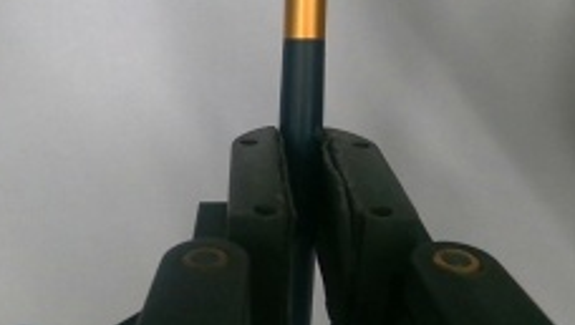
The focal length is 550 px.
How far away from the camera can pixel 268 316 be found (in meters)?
0.075

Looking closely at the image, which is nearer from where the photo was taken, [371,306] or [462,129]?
[371,306]

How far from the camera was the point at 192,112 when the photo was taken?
142 mm

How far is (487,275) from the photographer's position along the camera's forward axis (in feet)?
0.227

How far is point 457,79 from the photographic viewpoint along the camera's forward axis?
0.143m

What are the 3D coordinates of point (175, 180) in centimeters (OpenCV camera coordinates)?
(-3.0, 0.5, 14.3)

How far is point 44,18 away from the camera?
14.1 cm

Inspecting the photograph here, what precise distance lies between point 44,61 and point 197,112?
4.3 cm

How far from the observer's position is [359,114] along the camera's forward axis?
0.143m

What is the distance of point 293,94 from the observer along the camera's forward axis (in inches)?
3.42

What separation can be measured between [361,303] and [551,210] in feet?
0.293

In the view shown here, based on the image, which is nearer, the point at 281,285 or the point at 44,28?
the point at 281,285

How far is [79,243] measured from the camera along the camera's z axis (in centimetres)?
14.3

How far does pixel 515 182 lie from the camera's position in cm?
14.4

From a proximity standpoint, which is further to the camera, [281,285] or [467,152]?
[467,152]

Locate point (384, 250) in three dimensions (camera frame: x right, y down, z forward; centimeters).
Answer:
(1.3, 1.2, 7.4)

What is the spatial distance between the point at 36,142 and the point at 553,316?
14.3 centimetres

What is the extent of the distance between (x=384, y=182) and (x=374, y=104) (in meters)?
0.064

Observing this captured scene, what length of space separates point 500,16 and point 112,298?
12.5 centimetres

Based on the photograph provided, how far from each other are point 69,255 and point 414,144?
95 millimetres

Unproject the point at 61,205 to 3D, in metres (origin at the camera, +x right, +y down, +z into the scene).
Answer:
(-0.060, 0.011, 0.142)
